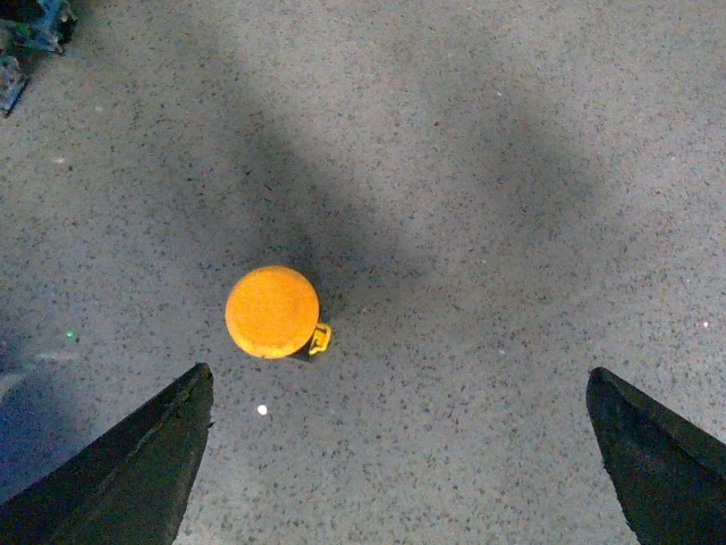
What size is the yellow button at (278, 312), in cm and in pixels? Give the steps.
True size ≈ 3.8 cm
Endpoints: (226, 312), (319, 312)
Apparent size = 319 − 226 = 93 px
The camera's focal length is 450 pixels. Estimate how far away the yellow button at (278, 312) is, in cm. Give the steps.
Depth = focal length × true size / apparent size = 450 × 3.8 / 93 = 18.4 cm
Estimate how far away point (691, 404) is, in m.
0.259
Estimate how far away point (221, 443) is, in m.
0.239
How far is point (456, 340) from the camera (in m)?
0.261
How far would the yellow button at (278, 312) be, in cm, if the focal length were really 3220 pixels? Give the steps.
Depth = focal length × true size / apparent size = 3220 × 3.8 / 93 = 131.6 cm
